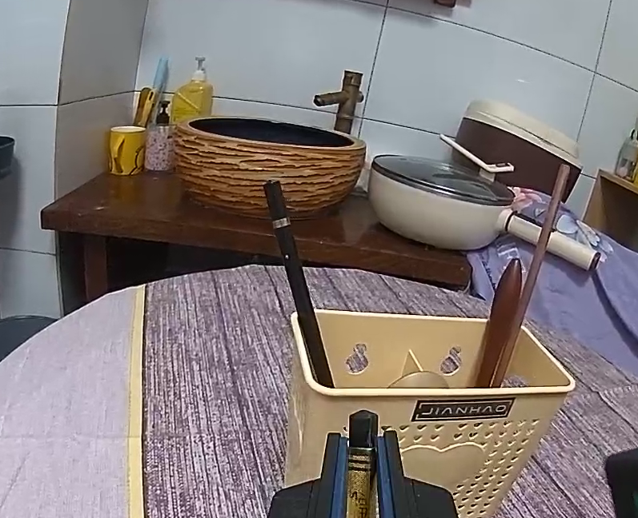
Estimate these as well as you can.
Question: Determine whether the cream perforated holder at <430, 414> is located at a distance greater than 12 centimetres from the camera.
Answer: Yes

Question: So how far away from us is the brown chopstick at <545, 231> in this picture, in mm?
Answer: 282

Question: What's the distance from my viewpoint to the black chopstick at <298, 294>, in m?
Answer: 0.245

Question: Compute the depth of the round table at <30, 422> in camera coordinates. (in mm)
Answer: 329

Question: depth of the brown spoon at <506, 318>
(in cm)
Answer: 26.7

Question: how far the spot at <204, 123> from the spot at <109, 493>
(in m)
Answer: 0.859

